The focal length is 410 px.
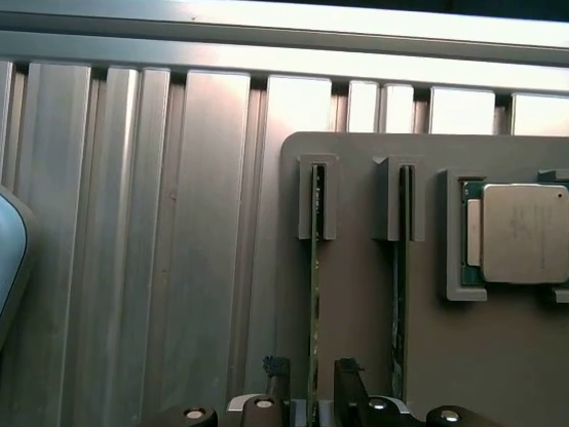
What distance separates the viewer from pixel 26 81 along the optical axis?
20.5 cm

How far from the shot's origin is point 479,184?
175 mm

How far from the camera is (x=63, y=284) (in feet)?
0.653

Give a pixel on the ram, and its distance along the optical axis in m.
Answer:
(315,260), 0.168 m

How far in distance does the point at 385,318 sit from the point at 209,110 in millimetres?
130

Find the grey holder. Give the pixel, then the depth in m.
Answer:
(362, 310), 0.185 m

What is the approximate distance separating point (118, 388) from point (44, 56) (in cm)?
16.8

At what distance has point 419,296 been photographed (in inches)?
7.22

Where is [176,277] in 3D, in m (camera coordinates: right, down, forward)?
(-0.052, 0.031, 0.197)

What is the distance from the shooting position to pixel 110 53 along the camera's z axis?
202 mm

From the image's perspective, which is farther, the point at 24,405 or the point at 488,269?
the point at 24,405

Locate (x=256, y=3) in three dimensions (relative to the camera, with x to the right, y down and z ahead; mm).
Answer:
(-14, -104, 200)

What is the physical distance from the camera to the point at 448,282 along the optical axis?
174mm

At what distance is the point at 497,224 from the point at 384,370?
0.082 m

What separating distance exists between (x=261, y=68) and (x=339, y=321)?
0.128 m

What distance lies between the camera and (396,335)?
172mm

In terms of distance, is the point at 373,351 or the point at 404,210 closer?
the point at 404,210

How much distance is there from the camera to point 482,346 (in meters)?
0.182
